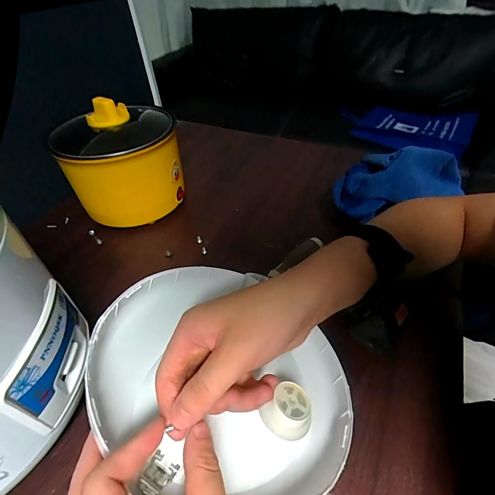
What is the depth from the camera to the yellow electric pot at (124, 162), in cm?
44.5
